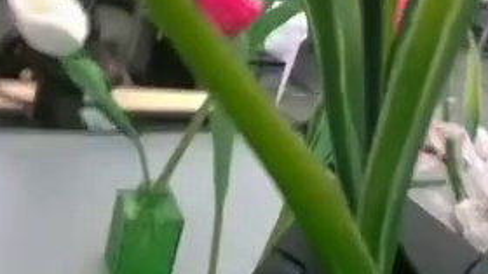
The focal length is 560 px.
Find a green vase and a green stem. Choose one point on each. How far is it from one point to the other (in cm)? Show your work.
Green vase: pixel (145, 227), depth ~ 48.0 cm
Green stem: pixel (176, 157), depth ~ 50.9 cm
Difference across the image ~ 6.0 cm
Depth difference = 50.9 - 48.0 = 2.9 cm
Distance = sqrt(difference across the image**2 + depth difference**2) = sqrt(6.0**2 + 2.9**2) = 6.7 cm
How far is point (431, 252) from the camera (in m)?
0.07
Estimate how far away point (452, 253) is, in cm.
7.3
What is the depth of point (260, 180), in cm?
74.1
